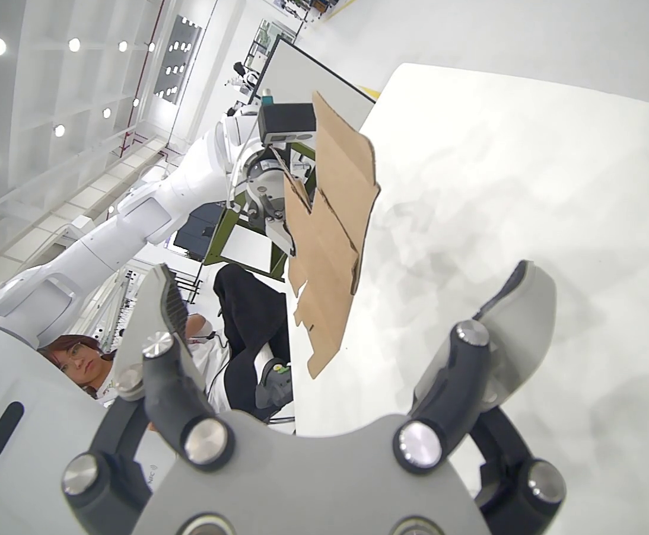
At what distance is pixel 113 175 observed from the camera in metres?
5.87

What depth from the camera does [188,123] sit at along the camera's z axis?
6379 mm

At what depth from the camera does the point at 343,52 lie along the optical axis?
11.235 ft

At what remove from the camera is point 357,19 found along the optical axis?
336.5cm

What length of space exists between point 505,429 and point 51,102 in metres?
6.74

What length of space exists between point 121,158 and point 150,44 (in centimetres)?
265.2

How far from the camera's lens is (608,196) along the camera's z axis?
0.19 m

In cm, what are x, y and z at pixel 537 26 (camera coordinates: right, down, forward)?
(88.5, -99.3, 100.1)

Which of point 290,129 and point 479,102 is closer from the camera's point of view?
point 290,129

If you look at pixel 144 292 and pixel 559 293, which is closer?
pixel 144 292

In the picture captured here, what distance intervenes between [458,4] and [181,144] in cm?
676.5

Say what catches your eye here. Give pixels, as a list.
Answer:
- carton [329, 232]

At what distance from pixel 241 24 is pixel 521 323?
7.94m

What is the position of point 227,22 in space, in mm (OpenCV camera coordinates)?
(-2203, -5488, 5658)

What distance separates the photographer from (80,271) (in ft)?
1.72

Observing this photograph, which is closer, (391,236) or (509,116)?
(509,116)

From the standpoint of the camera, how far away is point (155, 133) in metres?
6.40

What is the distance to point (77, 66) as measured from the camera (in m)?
4.27
